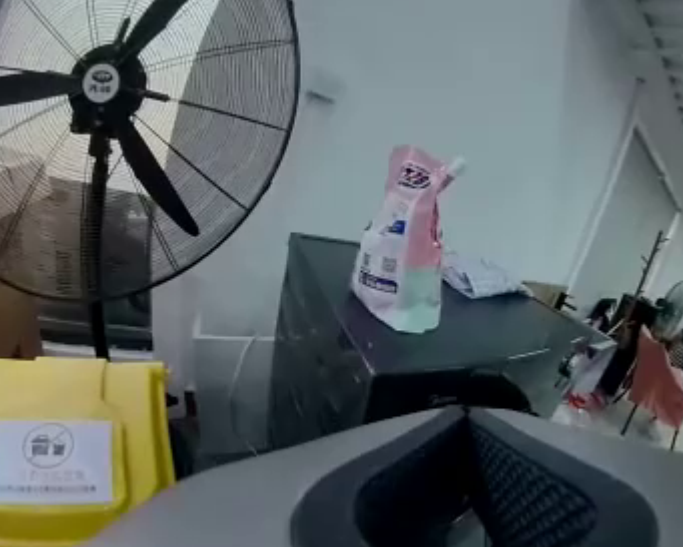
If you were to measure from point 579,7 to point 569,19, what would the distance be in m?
0.121

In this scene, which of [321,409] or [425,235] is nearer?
[425,235]

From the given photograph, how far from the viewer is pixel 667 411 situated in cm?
129.5

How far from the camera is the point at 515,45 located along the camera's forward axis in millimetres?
888

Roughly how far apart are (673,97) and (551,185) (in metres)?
1.679

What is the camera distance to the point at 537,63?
945mm

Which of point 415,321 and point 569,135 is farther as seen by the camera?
point 569,135

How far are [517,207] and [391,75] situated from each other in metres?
0.874

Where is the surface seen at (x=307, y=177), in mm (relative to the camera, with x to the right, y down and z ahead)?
(-112, -289, 938)

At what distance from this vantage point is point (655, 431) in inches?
59.60

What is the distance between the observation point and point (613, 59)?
1.024 m

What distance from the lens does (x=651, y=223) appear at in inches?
93.70

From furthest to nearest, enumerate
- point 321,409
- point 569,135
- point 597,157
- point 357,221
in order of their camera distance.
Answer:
1. point 597,157
2. point 569,135
3. point 357,221
4. point 321,409

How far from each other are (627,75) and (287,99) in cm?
211.0

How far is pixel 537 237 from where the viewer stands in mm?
1413

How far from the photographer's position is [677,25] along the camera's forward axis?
67.3 cm

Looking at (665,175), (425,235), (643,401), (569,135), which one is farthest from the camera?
(665,175)

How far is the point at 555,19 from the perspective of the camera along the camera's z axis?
855 millimetres

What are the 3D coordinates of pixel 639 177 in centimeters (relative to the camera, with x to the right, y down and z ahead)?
(275.5, -96.9, 185.1)

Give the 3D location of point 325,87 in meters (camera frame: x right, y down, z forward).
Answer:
(-0.077, -0.535, 0.831)

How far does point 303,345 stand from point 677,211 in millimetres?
5582

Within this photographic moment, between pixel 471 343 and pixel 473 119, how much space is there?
3.188 feet

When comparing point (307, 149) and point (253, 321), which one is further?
point (253, 321)
